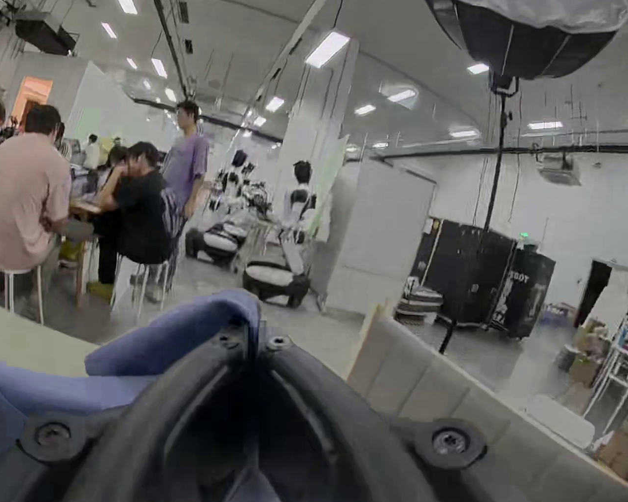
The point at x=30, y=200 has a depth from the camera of 0.8m.
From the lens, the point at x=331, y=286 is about 3.2m away.
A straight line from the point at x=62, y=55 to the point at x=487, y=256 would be 9.2m long.
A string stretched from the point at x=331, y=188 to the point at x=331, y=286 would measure 1.2m.
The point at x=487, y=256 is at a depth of 3.6m.
